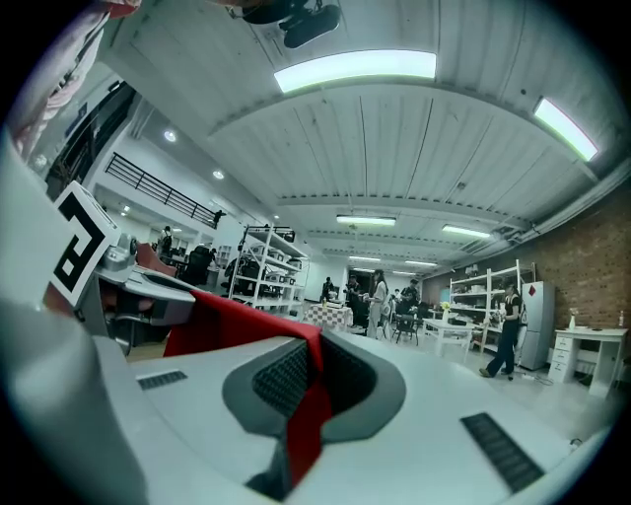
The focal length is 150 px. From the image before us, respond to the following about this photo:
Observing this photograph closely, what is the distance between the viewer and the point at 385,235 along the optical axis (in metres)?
4.404

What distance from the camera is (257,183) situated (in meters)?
2.866

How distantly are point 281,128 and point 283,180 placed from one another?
3.901ft

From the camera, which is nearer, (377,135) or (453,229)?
(377,135)

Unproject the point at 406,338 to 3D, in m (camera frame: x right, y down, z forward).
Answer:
(2.639, 2.471, 3.692)

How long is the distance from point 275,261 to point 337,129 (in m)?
2.401

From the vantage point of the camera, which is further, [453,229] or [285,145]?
[453,229]

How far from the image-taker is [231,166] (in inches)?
94.28

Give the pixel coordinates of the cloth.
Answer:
[306, 414]

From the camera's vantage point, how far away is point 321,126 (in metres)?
1.563

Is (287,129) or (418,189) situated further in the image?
(418,189)

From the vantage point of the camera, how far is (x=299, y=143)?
187.3 cm

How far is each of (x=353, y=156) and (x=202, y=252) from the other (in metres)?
3.724

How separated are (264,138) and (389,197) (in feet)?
8.021

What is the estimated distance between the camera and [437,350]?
1.624 meters

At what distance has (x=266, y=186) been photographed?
10.087 feet

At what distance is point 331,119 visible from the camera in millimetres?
1444

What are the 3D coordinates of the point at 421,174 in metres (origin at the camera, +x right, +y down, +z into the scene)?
(1.637, -1.281, 1.898)
